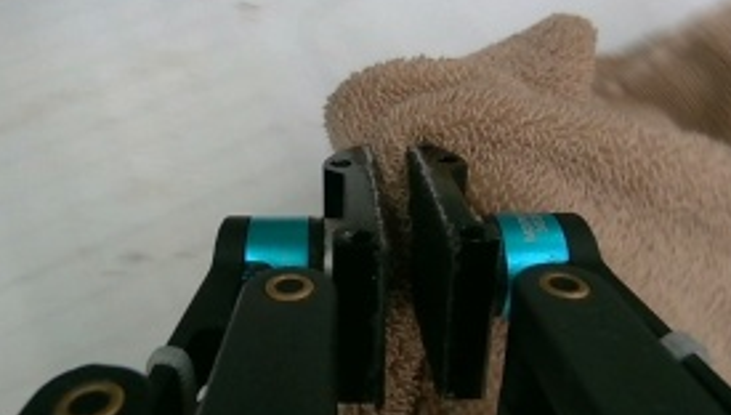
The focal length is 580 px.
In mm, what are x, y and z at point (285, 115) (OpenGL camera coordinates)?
(-38, 44, -274)

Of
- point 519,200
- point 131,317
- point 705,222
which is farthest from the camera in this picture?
point 131,317

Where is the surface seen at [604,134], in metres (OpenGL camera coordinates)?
(0.065, 0.020, -0.162)

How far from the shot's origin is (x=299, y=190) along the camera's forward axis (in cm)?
25.5

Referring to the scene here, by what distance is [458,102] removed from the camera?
5.73 inches

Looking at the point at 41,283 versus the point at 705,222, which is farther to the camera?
the point at 41,283

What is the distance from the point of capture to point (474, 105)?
0.146 metres

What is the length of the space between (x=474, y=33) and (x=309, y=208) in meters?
0.134

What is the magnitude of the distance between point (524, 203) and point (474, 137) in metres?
0.021

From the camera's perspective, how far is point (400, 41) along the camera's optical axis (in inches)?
11.78

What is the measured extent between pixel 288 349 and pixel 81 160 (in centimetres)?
23.4

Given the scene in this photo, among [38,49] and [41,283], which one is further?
[38,49]

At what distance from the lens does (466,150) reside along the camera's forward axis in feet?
0.471

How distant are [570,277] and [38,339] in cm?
21.3

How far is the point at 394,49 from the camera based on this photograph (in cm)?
29.6

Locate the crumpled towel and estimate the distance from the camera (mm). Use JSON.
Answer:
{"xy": [684, 200], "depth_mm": 171}

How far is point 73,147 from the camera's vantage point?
0.262 m

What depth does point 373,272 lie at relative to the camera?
0.274 ft
